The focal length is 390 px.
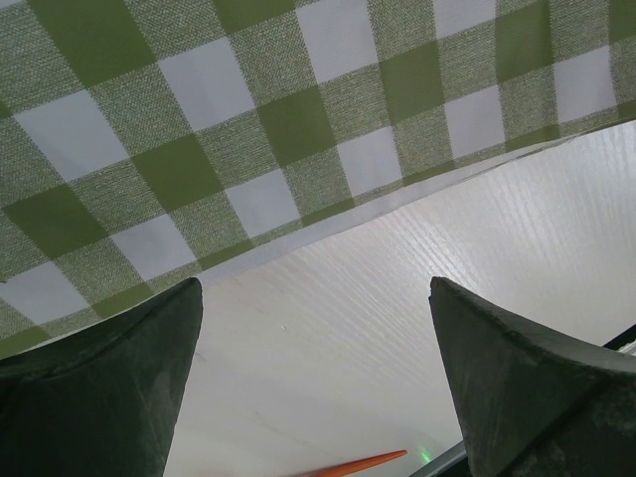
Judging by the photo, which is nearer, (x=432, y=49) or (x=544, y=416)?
(x=544, y=416)

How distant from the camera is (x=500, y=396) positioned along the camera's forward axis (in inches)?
3.65

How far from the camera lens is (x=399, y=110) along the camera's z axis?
0.155 metres

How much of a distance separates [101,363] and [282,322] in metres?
0.124

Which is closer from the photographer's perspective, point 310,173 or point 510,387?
point 510,387

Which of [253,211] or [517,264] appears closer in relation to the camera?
[253,211]

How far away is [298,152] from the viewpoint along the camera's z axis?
153 millimetres

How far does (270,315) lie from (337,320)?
3.8 centimetres

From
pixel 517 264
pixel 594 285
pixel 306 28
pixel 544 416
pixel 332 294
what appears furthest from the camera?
pixel 594 285

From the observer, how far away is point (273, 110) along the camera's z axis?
0.142 metres

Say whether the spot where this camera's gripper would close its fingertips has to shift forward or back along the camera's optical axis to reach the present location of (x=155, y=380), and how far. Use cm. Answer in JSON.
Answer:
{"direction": "back", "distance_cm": 4.3}

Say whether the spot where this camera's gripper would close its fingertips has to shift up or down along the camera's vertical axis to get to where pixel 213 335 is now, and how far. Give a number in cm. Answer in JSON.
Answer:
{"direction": "down", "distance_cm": 2.9}

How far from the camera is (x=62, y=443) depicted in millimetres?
69

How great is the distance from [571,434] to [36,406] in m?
0.091

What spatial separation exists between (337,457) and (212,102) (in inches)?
10.71

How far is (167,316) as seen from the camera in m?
0.114

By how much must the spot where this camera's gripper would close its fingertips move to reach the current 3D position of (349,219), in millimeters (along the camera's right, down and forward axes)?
(15, -28, 28)

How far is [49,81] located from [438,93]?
13.7 centimetres

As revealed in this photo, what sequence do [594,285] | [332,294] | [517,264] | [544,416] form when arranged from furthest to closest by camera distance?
1. [594,285]
2. [517,264]
3. [332,294]
4. [544,416]

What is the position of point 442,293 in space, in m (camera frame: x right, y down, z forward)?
(0.043, 0.019, 0.135)

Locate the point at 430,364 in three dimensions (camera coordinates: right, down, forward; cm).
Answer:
(7.4, 8.4, 25.9)

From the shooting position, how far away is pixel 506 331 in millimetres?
91

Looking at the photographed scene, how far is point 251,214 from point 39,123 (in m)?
0.078

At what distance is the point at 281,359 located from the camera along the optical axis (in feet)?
0.708

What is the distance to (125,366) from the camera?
90 millimetres

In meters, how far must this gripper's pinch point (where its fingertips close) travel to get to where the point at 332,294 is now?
0.052

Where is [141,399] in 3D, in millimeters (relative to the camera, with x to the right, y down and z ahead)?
(-46, 41, 98)
